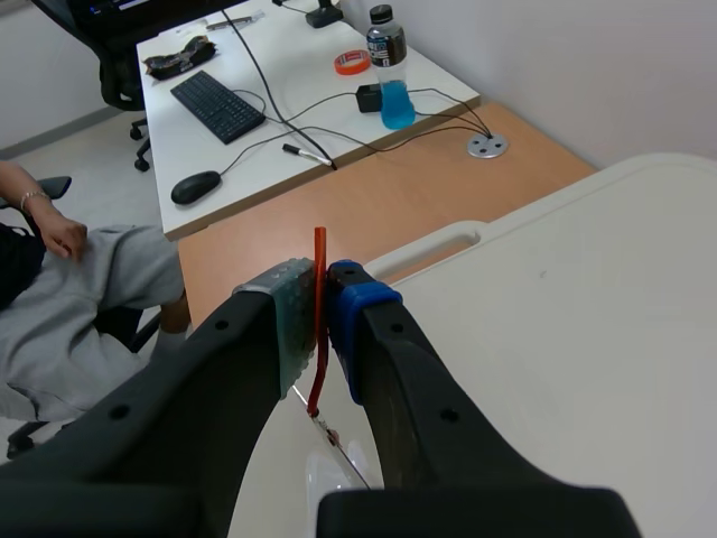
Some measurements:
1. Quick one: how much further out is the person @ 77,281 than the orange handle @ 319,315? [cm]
91.9 centimetres.
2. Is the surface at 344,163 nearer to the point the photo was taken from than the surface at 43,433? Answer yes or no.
Yes
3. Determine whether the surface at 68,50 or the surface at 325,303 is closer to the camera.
The surface at 325,303, I think.
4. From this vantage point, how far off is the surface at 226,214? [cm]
86.0 centimetres, roughly.
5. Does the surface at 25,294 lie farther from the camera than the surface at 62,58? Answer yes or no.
No
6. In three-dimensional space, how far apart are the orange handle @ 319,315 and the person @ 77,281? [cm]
Close to 114.2 centimetres.
